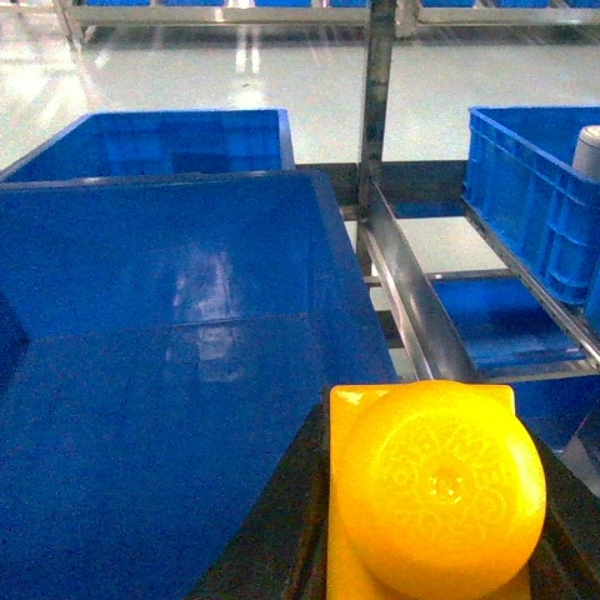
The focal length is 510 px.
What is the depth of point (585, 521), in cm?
6.7
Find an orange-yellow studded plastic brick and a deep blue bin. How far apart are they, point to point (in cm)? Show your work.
Orange-yellow studded plastic brick: at (439, 493), depth ≈ 6.3 cm
Deep blue bin: at (105, 144), depth ≈ 85.5 cm
Offset across the image ≈ 54.0 cm
Depth offset = 85.5 - 6.3 = 79.2 cm
Total distance = sqrt(offset across the image^2 + depth offset^2) = sqrt(54.0^2 + 79.2^2) = 95.9 cm
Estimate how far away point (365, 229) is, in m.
0.957
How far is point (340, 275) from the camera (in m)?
0.357
